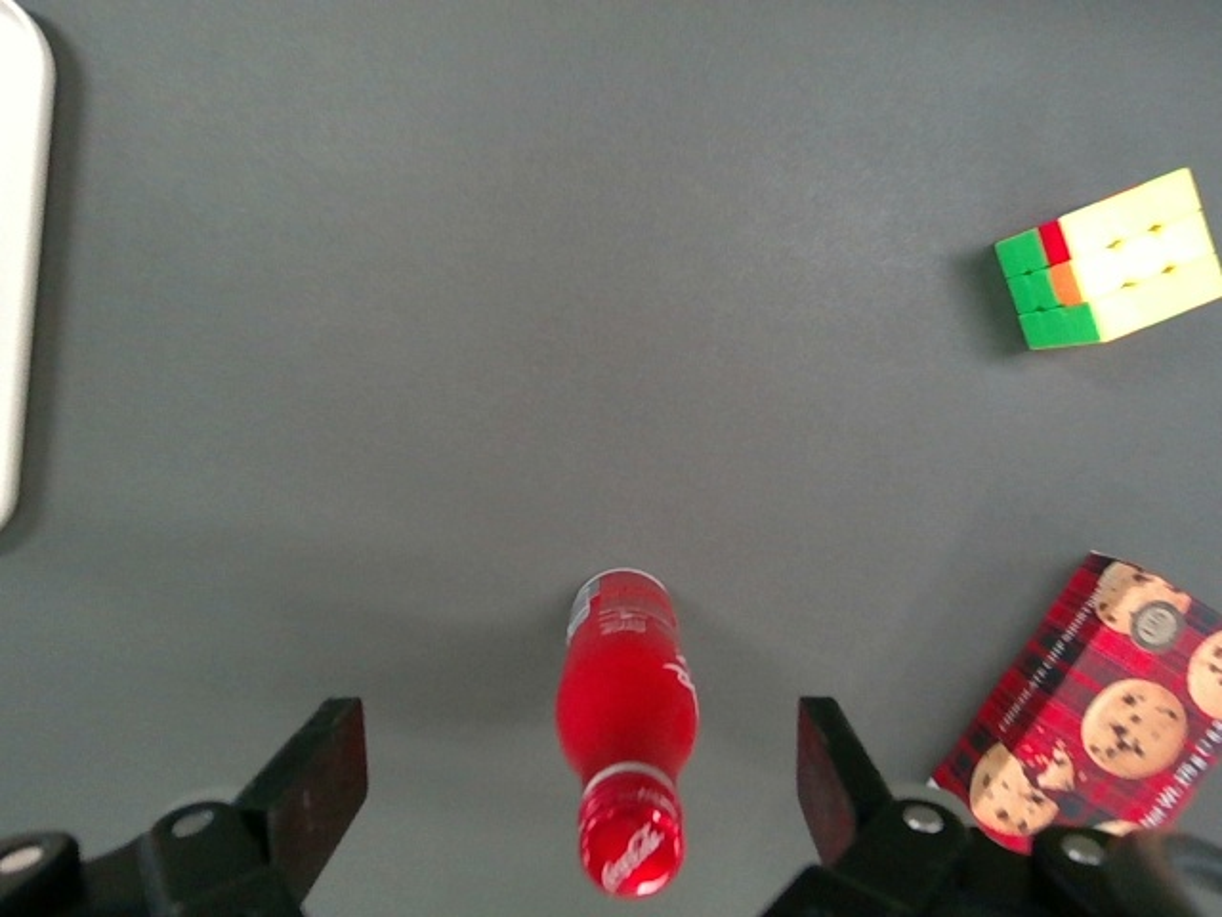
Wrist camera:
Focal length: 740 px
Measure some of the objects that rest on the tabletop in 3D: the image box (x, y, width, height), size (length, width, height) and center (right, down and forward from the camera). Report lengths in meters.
1. red bottle: [556, 569, 143, 329], [0.047, 0.045, 0.183], [0.005, 0.081, 0.283] m

